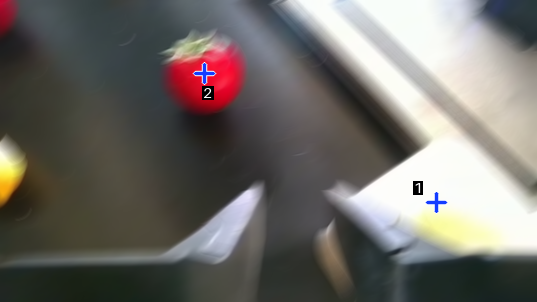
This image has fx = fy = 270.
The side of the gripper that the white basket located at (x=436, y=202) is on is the right.
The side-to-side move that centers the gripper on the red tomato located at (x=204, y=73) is 7.1 centimeters to the left.
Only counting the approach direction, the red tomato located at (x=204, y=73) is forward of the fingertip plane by 14.9 centimeters.
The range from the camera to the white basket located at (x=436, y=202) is 26.1 centimeters.
